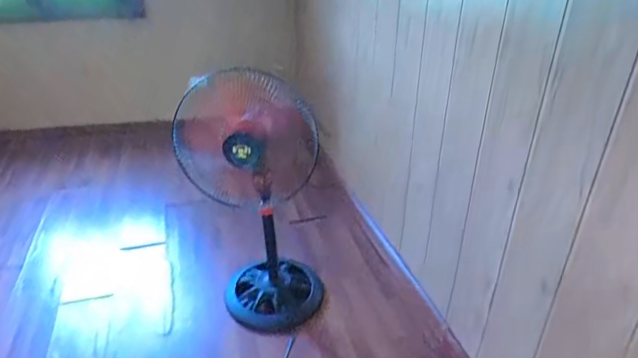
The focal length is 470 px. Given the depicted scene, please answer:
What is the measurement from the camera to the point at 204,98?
1.538m

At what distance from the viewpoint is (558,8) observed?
3.481 ft

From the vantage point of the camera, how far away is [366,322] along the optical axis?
1735 millimetres

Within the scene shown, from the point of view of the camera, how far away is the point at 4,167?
2383mm

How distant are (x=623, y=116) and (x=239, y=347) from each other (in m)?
1.298

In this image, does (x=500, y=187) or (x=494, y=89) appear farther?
(x=500, y=187)

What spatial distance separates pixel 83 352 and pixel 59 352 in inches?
3.01

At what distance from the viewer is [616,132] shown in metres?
0.850

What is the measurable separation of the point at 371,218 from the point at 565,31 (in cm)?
131.5

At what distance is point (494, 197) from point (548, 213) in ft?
0.598

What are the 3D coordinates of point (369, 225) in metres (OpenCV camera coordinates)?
(0.232, 0.213, 2.153)

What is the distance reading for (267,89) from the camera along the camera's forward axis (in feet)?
4.594

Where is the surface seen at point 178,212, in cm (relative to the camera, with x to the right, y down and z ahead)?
(-69.0, 16.3, 229.3)

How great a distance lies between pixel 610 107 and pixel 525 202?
0.371m

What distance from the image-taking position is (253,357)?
1560 mm

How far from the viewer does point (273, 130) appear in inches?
62.56

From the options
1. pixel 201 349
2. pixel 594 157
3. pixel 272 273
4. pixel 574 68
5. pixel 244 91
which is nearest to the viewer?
pixel 574 68

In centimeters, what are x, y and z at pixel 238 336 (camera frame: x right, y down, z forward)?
(-28.3, 55.1, 164.1)

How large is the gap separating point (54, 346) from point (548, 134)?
1.705m

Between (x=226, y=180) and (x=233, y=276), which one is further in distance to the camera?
(x=233, y=276)

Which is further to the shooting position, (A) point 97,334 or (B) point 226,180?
(A) point 97,334

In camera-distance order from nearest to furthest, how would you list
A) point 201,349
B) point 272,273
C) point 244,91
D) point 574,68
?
1. point 574,68
2. point 244,91
3. point 201,349
4. point 272,273

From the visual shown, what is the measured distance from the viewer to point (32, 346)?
1603mm
